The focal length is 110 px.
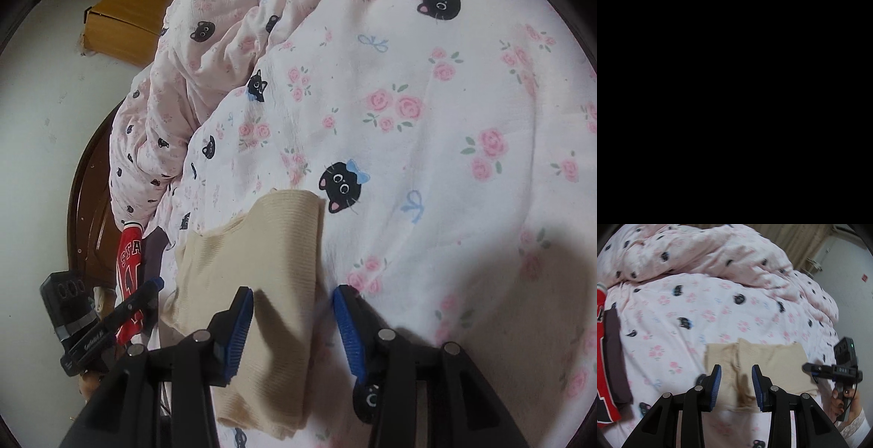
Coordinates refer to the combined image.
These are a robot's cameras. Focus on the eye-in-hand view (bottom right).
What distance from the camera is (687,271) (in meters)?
0.284

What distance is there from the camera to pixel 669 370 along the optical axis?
130mm

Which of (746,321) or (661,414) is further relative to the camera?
(746,321)

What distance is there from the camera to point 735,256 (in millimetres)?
252

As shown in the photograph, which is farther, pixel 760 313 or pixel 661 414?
pixel 760 313

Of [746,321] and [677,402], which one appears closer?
[677,402]

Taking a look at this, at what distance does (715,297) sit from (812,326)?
355mm

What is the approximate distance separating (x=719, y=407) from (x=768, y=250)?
16.00 inches

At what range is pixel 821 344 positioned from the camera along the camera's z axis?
33.6 centimetres

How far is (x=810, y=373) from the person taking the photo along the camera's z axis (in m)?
0.201

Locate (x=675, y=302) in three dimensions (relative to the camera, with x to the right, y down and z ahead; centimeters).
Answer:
(-14.3, -8.1, 22.1)

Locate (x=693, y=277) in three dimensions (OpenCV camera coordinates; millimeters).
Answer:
(-111, -159, 244)

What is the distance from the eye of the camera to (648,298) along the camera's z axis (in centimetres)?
19.8

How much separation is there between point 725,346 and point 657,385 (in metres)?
0.119

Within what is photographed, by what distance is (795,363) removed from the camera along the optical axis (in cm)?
20.1

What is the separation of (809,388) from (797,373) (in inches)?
2.00

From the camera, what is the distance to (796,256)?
1327 mm

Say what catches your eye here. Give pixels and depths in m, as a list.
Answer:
- bed [678, 327]: 0.176 m
- folded beige garment [771, 362]: 0.187 m
